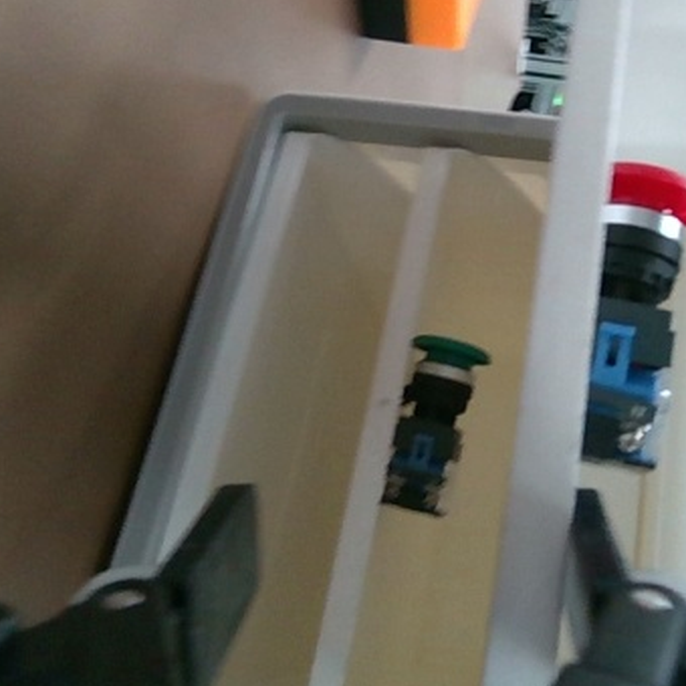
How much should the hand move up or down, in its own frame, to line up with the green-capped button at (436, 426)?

3.1 centimetres down

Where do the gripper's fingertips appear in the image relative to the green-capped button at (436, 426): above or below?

below

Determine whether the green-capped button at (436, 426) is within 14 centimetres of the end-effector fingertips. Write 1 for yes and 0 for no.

0

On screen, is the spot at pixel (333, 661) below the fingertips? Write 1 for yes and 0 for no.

1

